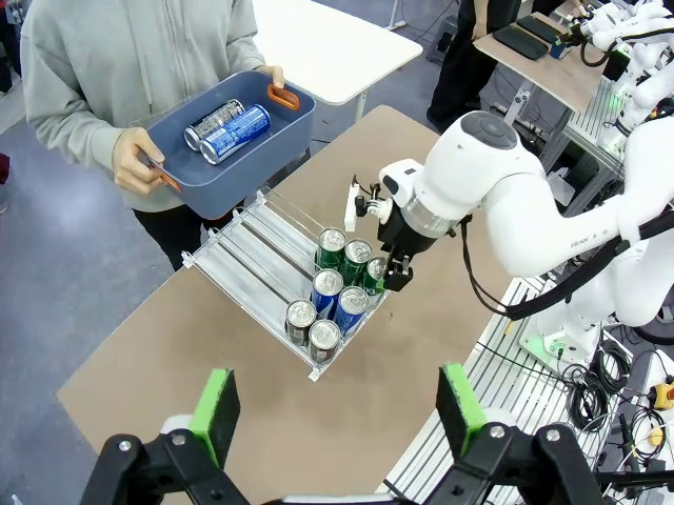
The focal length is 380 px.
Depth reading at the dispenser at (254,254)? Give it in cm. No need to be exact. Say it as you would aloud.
eighty-one centimetres

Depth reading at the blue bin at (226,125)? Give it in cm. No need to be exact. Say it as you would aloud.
sixty-three centimetres

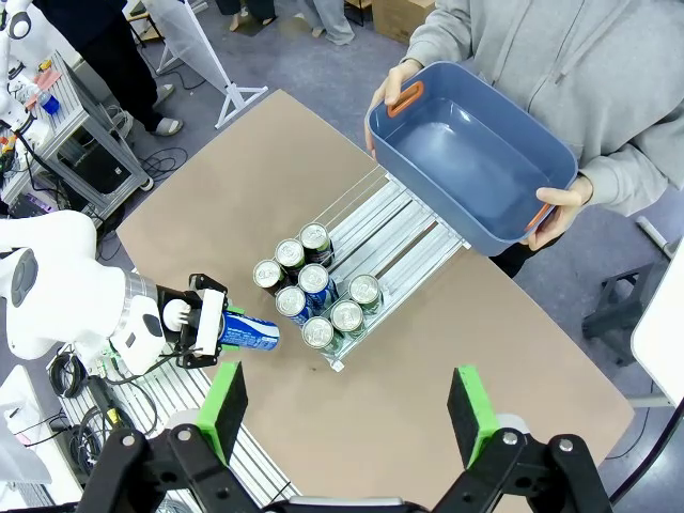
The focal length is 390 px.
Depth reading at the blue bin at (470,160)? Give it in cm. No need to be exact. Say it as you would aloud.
sixty-one centimetres

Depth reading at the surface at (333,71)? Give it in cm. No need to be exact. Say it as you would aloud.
two hundred ten centimetres

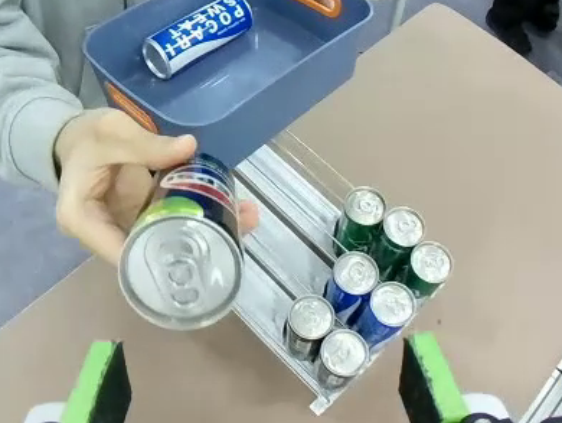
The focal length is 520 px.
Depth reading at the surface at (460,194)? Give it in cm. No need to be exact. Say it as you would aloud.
eighty centimetres

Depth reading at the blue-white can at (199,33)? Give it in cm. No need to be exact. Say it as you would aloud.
fifty-six centimetres

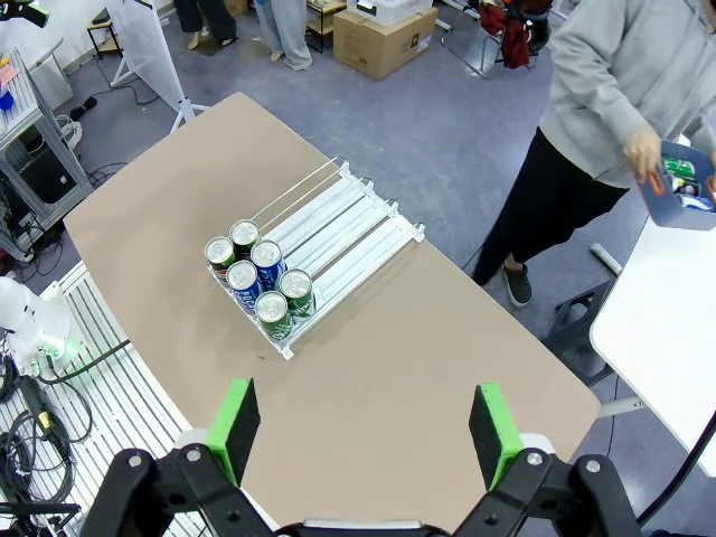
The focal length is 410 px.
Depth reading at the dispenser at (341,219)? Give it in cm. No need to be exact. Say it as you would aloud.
eighty-four centimetres

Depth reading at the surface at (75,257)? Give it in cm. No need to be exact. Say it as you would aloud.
one hundred seventy-two centimetres

